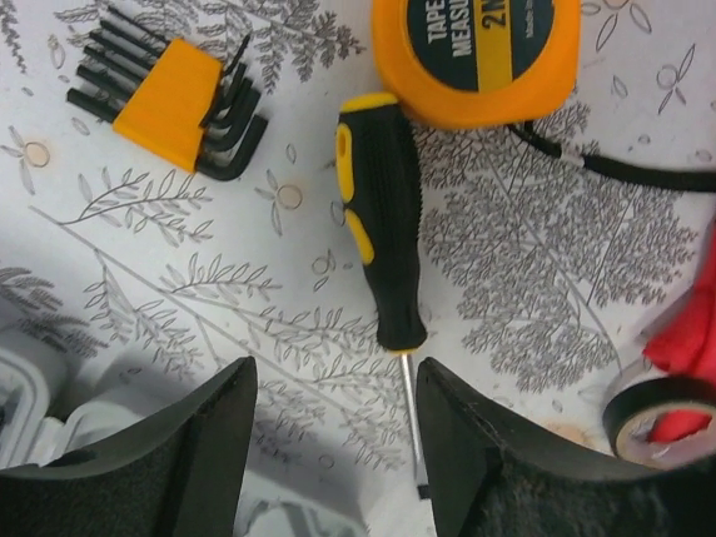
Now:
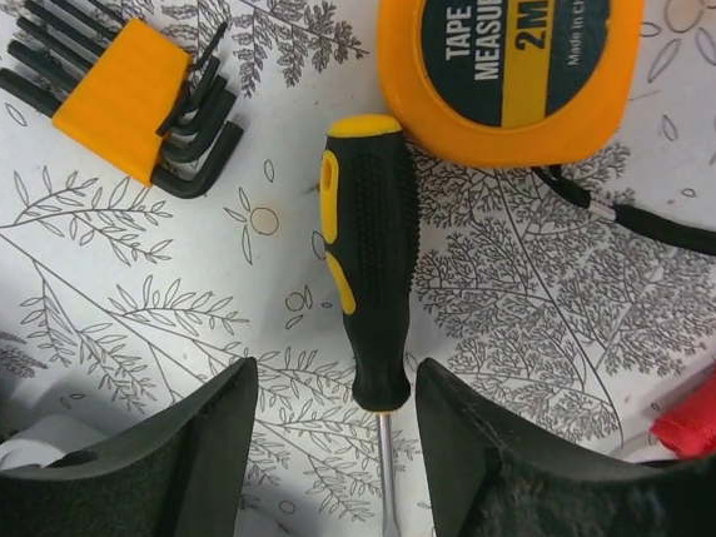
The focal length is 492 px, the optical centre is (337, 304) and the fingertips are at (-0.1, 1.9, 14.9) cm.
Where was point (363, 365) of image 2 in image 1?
[385, 309]
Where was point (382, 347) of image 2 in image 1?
[399, 290]
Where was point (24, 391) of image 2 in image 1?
[88, 370]
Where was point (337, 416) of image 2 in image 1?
[364, 368]
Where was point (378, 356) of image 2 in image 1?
[397, 299]
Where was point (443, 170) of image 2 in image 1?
[436, 139]
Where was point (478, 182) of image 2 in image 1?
[466, 146]
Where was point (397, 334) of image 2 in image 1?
[411, 280]
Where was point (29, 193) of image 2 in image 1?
[92, 191]
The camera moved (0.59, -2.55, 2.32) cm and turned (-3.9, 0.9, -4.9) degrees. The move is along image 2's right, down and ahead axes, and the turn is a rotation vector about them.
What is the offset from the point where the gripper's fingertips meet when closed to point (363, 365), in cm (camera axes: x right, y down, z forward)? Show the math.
Match in image 1: (385, 309)
Lens distortion: small
With the camera's turn undone = (385, 309) rotated by (3.9, -0.9, 4.9) degrees = (378, 279)
Parallax in y = 279 - 365 = -86 px
Pixels from centre = 279 - 304 = -25 px
Depth = (focal length * move down - pixels from centre * move ahead) / parallax = (492 * (-2.55) - (-25) * 2.32) / (-86) = (-1254.6 - (-58)) / (-86) = -1196.6 / (-86) = 13.9 cm
Right of the camera = (x - centre x) * depth / focal length = (363 - 337) * 13.9 / 492 = 0.7 cm
Down from the camera = (y - centre y) * depth / focal length = (365 - 304) * 13.9 / 492 = 1.7 cm
Offset = (right, down, depth) - fingertips = (0.7, 1.7, 13.9) - (-0.1, 1.9, 14.9) = (0.8, -0.2, -1.0) cm
Would closing now pinch that exact spot? yes
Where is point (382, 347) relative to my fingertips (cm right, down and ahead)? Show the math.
Match in image 1: (399, 290)
Lens distortion: small
With the camera's turn undone = (399, 290) rotated by (3.9, -0.9, 4.9) degrees = (394, 262)
Parallax in y = 262 - 347 = -85 px
Pixels from centre = 262 - 304 = -42 px
Depth = (focal length * move down - pixels from centre * move ahead) / parallax = (492 * (-2.55) - (-42) * 2.32) / (-85) = (-1254.6 - (-97.44)) / (-85) = -1157.16 / (-85) = 13.6 cm
Right of the camera = (x - centre x) * depth / focal length = (382 - 337) * 13.6 / 492 = 1.2 cm
Down from the camera = (y - centre y) * depth / focal length = (347 - 304) * 13.6 / 492 = 1.2 cm
Offset = (right, down, depth) - fingertips = (1.2, 1.2, 13.6) - (-0.1, 1.9, 14.9) = (1.3, -0.7, -1.3) cm
Would closing now pinch that exact spot? maybe
